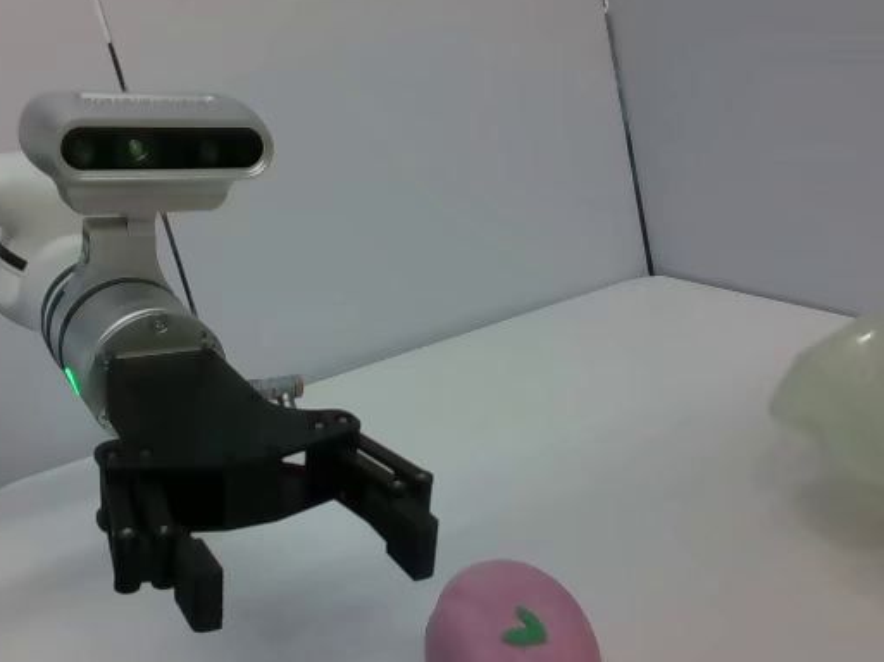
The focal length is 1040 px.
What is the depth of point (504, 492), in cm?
57.8
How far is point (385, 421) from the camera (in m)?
0.737
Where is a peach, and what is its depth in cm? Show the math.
Location: (514, 650)
Edges: (426, 657), (597, 645)
Size in pixels = √((597 − 426)² + (657 − 645)²) = 171 px
Actual size ≈ 6.3 cm
Depth = focal length × actual size / size in pixels = 1040 × 6.3 / 171 = 38.3 cm
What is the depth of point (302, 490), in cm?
35.9
